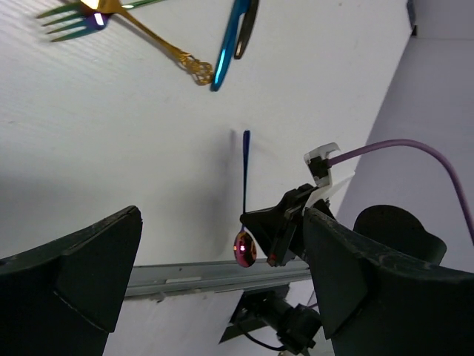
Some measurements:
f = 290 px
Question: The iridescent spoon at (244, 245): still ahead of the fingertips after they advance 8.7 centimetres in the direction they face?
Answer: Yes

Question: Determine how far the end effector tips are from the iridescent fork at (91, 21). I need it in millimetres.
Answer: 205

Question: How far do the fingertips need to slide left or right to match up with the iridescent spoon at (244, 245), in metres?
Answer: 0.024 to the right

